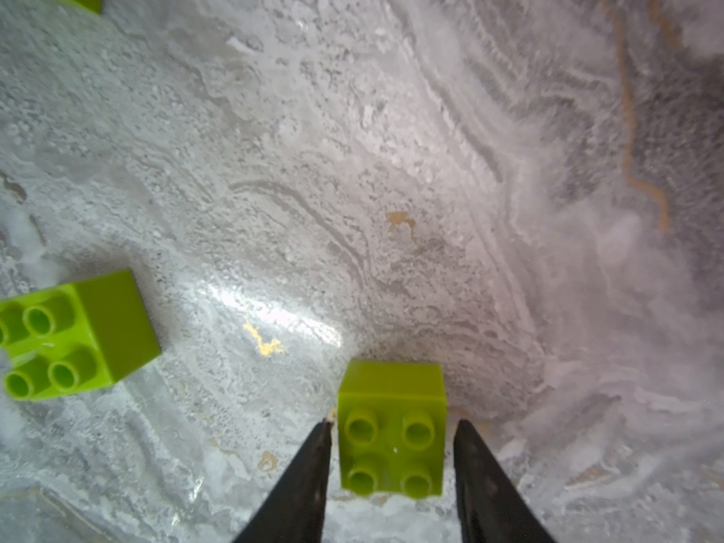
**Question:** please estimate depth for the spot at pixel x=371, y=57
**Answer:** around 8.7 cm

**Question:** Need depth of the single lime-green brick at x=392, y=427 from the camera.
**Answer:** around 8.7 cm

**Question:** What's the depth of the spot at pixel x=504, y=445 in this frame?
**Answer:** around 10.7 cm

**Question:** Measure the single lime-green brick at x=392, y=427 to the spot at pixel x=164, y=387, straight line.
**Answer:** around 9.2 cm

